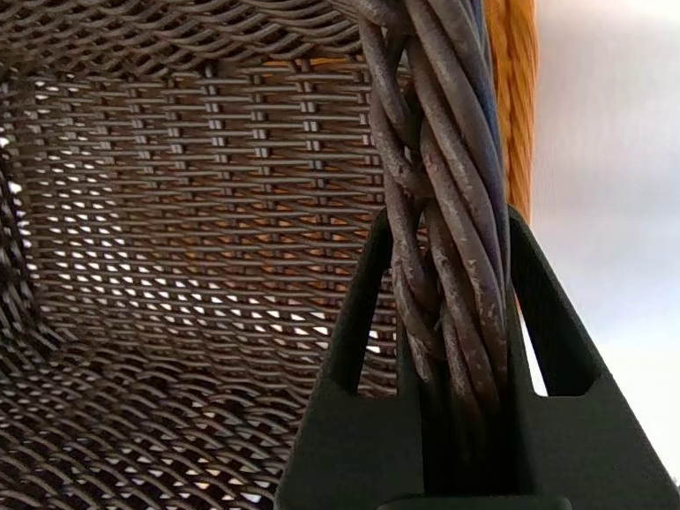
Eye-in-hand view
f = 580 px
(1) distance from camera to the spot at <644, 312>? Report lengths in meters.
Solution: The depth is 0.36 m.
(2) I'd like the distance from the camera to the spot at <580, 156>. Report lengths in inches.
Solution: The depth is 13 in.
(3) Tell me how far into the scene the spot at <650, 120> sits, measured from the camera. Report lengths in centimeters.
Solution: Roughly 32 cm from the viewpoint.
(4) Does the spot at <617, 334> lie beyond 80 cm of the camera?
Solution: No
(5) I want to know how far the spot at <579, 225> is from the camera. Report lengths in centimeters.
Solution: 35 cm from the camera.
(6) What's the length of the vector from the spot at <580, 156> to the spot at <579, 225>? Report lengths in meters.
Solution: It's about 0.04 m.
